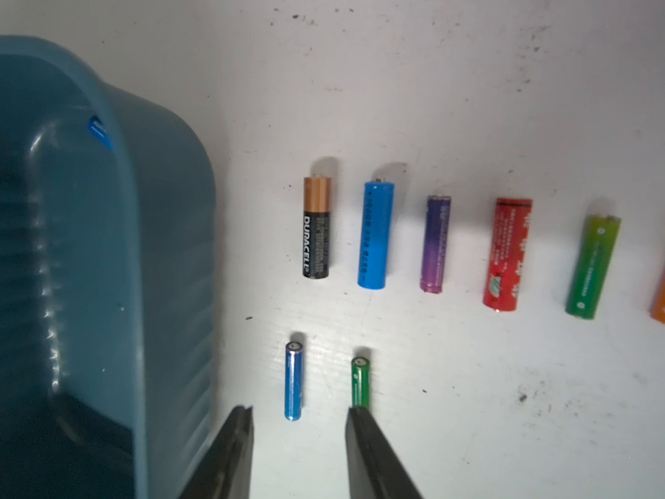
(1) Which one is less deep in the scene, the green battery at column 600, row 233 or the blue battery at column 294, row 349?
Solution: green battery
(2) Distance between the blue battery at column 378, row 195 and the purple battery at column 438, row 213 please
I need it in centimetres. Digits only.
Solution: 2.8
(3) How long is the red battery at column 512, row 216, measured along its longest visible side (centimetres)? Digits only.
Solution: 4.7
